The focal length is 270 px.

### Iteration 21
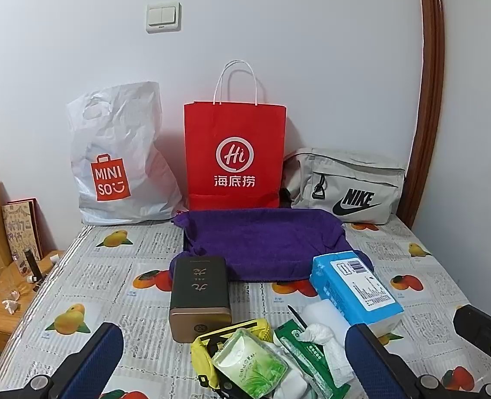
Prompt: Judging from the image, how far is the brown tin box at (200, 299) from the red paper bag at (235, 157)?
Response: ~0.370 metres

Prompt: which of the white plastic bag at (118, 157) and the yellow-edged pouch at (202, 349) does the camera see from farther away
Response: The white plastic bag


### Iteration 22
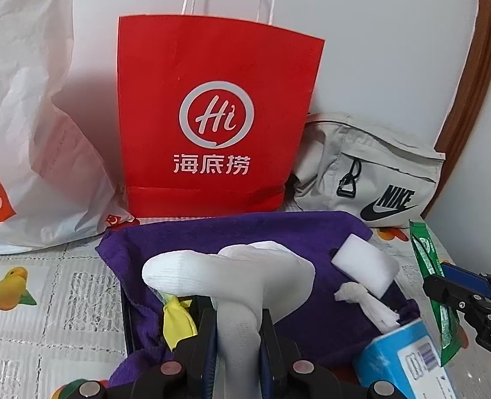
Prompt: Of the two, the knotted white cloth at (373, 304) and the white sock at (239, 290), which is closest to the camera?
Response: The white sock


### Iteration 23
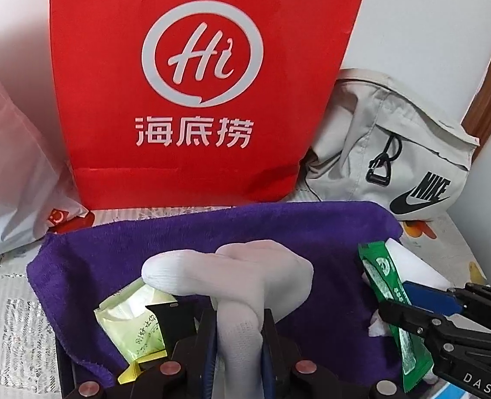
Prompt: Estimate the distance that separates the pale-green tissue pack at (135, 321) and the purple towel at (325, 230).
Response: ~0.206 metres

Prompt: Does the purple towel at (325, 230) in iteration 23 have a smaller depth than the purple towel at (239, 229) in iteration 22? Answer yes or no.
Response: Yes

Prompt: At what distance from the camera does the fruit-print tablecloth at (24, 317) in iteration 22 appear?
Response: ~0.196 metres


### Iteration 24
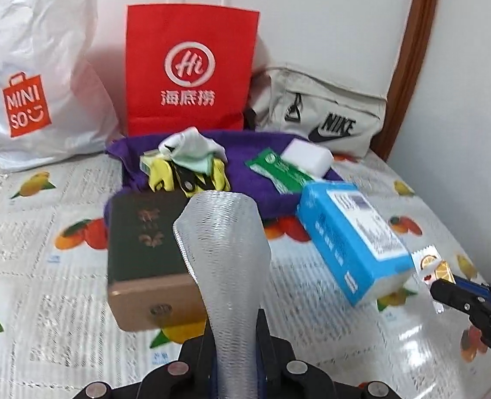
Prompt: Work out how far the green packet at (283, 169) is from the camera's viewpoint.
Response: ~0.427 metres

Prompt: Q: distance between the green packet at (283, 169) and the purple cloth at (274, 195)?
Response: ~0.107 metres

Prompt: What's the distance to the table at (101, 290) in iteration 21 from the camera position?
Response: ~0.390 metres

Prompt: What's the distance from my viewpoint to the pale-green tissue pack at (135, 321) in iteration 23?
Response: ~0.143 metres

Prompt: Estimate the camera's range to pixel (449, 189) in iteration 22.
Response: ~0.573 metres

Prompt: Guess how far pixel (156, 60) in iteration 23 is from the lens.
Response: ~0.162 metres

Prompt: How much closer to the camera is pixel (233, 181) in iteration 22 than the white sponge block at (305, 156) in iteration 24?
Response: 0.073 metres

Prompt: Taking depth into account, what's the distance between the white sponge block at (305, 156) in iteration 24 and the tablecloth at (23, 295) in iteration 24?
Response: ~0.436 metres

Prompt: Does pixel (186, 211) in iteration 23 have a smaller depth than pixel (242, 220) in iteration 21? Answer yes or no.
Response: Yes

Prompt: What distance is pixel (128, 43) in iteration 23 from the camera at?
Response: ~0.147 metres

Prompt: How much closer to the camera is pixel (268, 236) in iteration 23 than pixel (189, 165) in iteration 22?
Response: 0.079 metres

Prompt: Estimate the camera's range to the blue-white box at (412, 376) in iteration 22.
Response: ~0.173 metres

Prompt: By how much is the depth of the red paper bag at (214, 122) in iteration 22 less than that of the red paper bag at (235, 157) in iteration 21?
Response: 0.311 metres

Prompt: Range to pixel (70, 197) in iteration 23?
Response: ~0.229 metres

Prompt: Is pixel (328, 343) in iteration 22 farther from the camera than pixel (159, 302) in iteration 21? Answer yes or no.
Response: No

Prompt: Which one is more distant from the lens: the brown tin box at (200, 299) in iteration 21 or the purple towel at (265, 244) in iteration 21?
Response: The purple towel

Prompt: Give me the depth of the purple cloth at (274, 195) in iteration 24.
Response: ~0.333 metres

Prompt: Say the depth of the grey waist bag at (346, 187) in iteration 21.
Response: ~0.640 metres

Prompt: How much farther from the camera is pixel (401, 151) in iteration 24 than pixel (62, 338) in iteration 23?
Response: 0.615 metres

